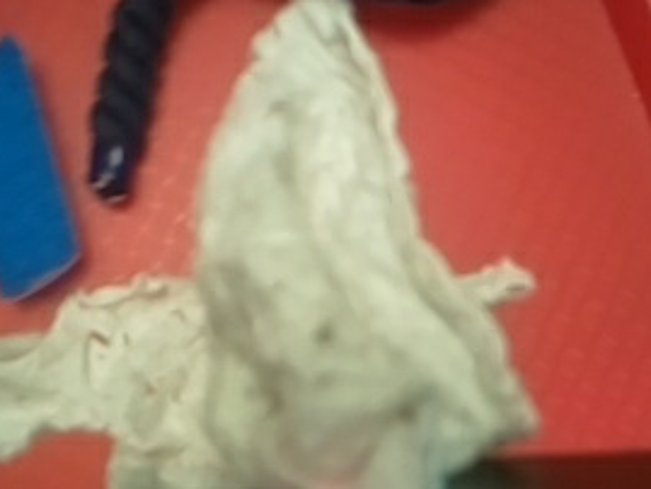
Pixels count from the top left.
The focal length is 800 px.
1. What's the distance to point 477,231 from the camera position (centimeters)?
25.3 centimeters.
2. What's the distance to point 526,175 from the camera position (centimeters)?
25.7 centimeters.
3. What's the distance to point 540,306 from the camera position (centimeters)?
25.1 centimeters.
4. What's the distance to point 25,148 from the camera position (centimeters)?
22.8 centimeters.
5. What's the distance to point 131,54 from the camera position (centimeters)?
23.6 centimeters.
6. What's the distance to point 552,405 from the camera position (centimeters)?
24.6 centimeters.
